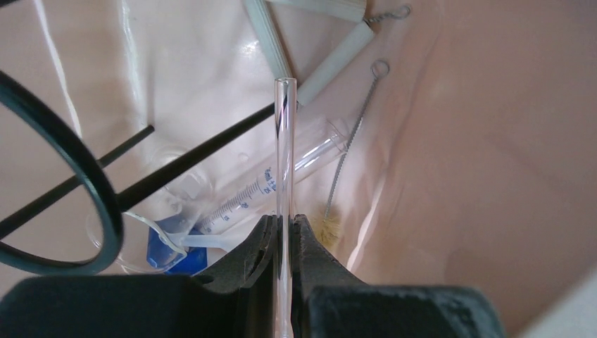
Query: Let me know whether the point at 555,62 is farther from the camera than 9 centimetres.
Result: Yes.
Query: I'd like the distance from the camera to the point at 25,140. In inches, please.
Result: That's 6.1 inches.
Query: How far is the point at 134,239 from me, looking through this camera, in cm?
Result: The camera is 25.5 centimetres from the point at 134,239.
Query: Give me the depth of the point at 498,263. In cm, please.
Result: It's about 23.2 centimetres away.
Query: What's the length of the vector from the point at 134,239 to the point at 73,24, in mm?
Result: Roughly 166 millimetres in a straight line.
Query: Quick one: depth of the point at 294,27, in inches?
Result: Somewhere near 6.4 inches.
